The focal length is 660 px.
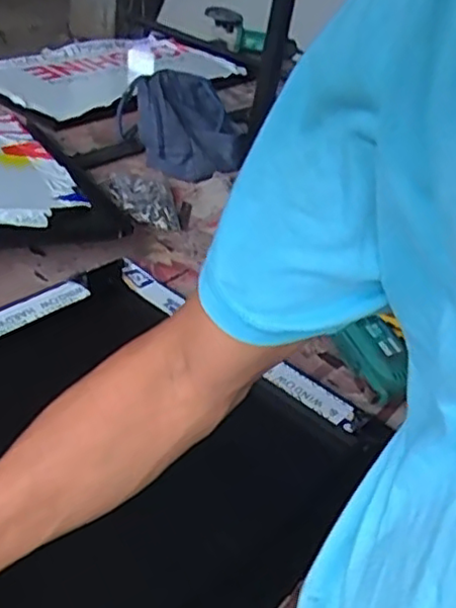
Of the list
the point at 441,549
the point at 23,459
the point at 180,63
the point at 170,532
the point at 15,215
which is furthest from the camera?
the point at 180,63

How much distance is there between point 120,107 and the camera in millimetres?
1315

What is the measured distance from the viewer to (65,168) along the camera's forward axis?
1.03 metres

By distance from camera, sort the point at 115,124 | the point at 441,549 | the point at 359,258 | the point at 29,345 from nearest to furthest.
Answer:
the point at 441,549
the point at 359,258
the point at 29,345
the point at 115,124

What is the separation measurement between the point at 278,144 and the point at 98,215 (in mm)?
637

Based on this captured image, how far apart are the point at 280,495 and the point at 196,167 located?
71.6 cm

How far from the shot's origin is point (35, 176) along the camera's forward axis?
100.1cm

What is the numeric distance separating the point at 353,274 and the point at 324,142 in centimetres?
6.3

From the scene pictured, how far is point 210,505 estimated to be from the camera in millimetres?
606

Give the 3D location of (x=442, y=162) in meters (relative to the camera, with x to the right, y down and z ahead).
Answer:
(0.076, -0.050, 0.238)

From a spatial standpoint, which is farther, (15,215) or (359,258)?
(15,215)

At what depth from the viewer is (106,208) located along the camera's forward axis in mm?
950

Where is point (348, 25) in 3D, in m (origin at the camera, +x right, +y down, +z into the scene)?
(0.049, -0.114, 0.275)

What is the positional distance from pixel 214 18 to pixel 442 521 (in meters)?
1.80

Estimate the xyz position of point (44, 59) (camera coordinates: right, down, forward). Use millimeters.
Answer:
(-417, -557, 1509)

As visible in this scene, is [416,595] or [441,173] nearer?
[441,173]

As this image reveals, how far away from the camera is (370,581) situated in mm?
330

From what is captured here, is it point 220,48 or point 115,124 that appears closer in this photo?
point 115,124

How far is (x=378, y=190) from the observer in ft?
0.91

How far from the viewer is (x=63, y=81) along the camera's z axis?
1.44m

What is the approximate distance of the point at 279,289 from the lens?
0.33 meters

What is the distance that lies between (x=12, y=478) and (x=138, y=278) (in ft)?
1.68

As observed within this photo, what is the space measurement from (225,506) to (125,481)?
23.1 centimetres
